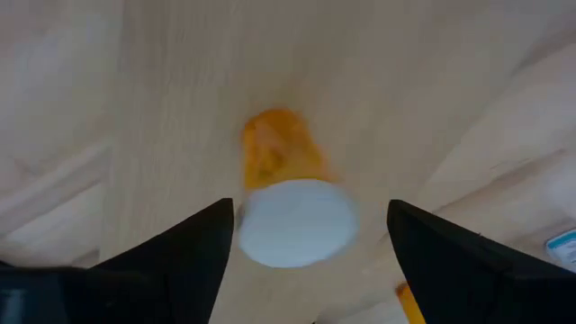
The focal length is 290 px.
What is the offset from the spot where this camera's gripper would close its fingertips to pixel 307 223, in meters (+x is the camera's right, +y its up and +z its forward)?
(-0.004, -0.002, -0.003)

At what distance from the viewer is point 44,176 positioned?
19.8 centimetres

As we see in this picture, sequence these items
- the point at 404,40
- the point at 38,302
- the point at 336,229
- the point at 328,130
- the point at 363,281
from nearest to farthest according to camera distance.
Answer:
the point at 38,302
the point at 336,229
the point at 404,40
the point at 328,130
the point at 363,281

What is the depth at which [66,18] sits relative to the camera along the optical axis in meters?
0.15

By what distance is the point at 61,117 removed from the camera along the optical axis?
177 millimetres

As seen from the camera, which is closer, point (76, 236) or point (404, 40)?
point (404, 40)

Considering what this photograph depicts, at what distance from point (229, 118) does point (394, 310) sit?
0.39 meters

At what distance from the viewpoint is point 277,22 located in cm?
12.8

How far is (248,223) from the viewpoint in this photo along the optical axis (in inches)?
4.04

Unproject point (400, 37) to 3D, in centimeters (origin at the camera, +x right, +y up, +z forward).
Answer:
(5.4, 6.2, 14.1)

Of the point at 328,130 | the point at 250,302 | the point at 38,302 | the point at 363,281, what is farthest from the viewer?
the point at 363,281

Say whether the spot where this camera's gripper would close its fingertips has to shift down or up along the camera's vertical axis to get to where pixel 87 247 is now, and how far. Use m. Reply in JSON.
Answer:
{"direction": "down", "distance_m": 0.050}

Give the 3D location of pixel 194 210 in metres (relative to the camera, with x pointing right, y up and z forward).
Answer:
(-0.060, -0.028, 0.182)

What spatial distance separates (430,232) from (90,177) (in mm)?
218

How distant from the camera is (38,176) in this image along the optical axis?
19.7 cm

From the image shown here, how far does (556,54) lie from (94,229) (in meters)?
0.38

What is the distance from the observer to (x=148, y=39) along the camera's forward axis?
12.3 centimetres

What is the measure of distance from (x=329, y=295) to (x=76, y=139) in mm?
239

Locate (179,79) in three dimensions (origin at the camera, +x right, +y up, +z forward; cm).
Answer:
(-5.1, 4.0, 13.5)

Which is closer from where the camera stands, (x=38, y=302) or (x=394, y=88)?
(x=38, y=302)

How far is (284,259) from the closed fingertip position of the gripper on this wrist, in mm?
22

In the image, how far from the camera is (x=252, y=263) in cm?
22.4

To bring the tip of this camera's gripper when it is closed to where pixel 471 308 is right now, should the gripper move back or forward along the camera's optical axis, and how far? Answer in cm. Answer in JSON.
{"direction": "back", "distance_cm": 4.2}

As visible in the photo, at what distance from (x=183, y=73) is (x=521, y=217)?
386mm

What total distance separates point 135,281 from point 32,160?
201 millimetres

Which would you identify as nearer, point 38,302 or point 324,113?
point 38,302

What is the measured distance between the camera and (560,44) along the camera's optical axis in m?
0.21
